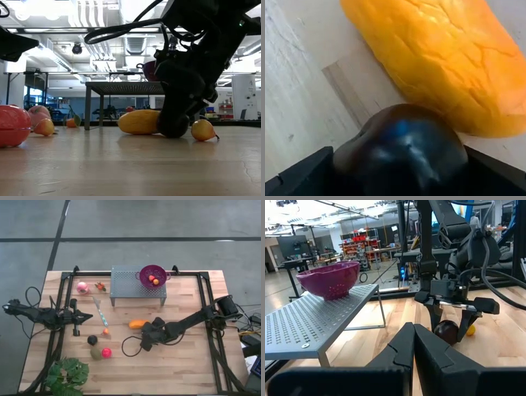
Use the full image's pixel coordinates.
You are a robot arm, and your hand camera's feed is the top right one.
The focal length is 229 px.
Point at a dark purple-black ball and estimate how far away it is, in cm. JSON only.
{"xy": [400, 178], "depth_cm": 7.6}
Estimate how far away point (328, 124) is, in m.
0.129
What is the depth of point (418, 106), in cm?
9.5
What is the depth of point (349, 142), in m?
0.094
